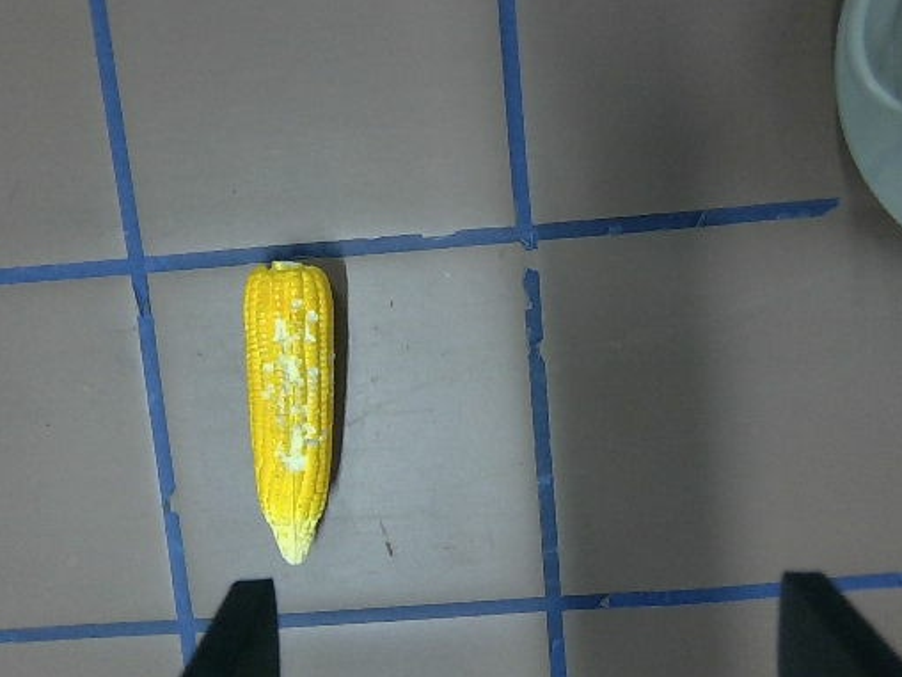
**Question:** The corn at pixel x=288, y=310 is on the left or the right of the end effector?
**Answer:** Easy: left.

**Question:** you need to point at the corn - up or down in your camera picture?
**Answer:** Up, in the image.

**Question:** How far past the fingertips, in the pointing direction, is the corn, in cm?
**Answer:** Approximately 30.0 cm.

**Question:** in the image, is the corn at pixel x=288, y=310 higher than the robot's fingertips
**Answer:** Yes.

